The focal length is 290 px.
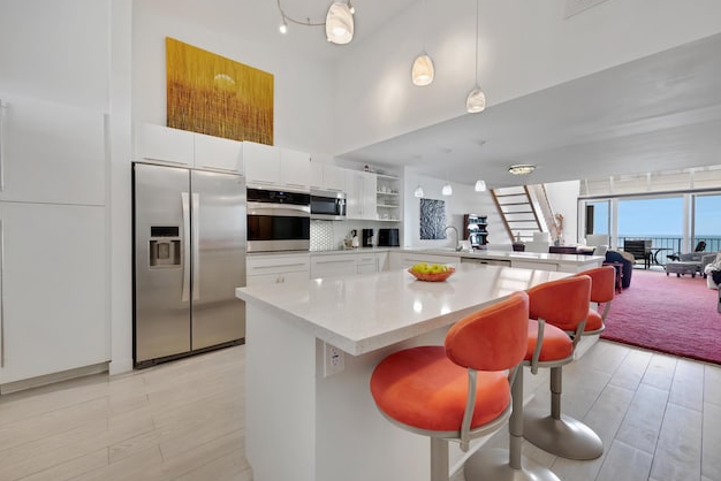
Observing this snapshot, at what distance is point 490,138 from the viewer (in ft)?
12.1

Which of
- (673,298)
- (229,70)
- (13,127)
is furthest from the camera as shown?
(673,298)

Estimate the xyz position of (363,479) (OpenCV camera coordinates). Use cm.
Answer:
(1, 91, 110)

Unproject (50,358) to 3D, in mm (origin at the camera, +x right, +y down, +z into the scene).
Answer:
(-2439, 930, 2304)

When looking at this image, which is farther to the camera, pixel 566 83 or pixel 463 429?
pixel 566 83

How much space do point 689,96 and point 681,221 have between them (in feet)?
32.2

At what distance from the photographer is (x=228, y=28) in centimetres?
363

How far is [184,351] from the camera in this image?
2.83 m

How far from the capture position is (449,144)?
3928 millimetres

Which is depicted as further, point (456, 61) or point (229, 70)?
point (229, 70)

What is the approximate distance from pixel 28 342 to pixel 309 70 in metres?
4.43

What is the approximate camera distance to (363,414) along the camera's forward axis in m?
1.11

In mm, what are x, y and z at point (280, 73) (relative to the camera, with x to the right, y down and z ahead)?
(-1148, -2405, 4209)

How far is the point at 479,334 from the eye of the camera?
78 centimetres

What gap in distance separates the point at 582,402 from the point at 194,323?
3.37 metres

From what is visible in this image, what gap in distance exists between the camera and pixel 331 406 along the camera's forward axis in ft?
3.35

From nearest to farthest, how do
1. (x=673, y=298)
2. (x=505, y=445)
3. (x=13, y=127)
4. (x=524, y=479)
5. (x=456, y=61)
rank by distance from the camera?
1. (x=524, y=479)
2. (x=505, y=445)
3. (x=13, y=127)
4. (x=456, y=61)
5. (x=673, y=298)

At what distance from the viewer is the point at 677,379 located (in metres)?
2.43

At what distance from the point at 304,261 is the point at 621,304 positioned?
17.3 ft

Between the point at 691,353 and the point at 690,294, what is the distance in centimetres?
423

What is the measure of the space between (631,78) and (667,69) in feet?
0.62

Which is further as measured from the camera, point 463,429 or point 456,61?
point 456,61

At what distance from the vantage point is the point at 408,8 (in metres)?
3.45
